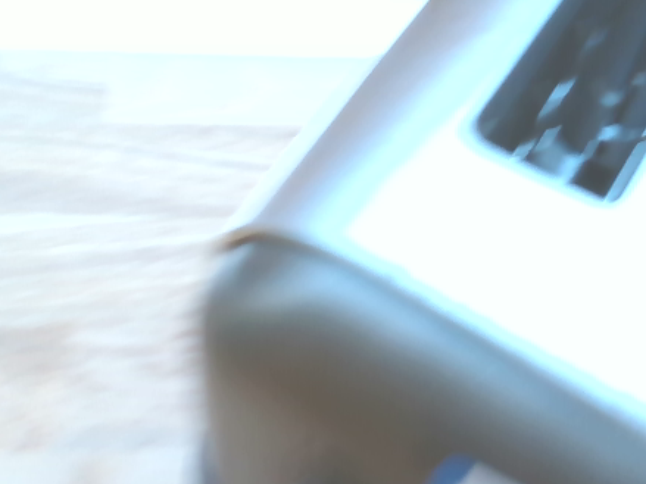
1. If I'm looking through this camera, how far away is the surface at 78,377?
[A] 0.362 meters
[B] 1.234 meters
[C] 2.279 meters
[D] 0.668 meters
A
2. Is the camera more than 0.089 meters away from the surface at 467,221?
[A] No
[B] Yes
B
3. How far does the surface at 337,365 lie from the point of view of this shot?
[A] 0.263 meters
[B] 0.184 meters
B
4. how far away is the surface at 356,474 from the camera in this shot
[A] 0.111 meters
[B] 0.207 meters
B
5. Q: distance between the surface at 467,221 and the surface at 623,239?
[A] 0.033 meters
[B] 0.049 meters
A
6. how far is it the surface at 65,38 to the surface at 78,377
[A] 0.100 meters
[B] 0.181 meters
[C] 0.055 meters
B
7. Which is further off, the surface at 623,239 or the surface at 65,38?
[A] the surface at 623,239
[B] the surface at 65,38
B
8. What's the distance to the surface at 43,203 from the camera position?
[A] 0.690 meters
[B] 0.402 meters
B
